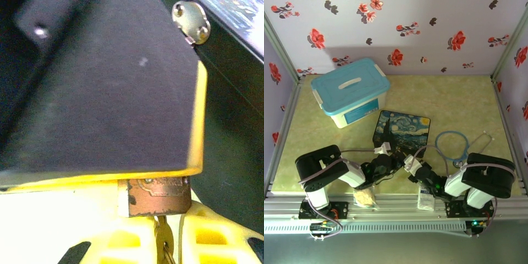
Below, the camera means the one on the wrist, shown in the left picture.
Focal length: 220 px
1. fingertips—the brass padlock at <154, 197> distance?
roughly 27 mm
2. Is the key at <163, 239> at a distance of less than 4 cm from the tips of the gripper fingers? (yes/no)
yes
